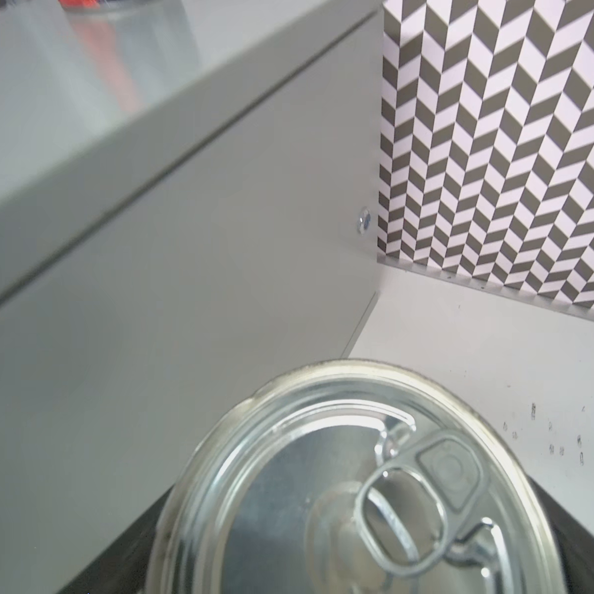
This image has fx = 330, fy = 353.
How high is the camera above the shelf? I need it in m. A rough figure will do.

0.40

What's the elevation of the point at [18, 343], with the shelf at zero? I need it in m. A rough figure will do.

0.32

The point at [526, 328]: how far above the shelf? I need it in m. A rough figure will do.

0.00

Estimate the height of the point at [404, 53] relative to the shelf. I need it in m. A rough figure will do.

0.27

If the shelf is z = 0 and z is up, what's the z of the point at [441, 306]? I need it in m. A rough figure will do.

0.00

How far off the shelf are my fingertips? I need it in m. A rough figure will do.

0.29

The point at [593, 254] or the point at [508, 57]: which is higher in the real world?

point at [508, 57]

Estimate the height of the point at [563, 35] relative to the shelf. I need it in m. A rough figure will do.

0.30

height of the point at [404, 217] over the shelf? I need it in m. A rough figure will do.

0.06

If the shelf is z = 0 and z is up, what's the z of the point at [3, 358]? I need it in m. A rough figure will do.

0.32

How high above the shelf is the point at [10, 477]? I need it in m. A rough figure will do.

0.28

